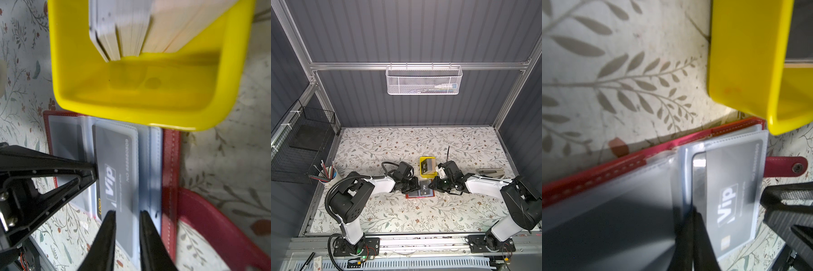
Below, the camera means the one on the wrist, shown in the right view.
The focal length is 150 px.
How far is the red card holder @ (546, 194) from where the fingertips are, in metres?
roughly 0.074m

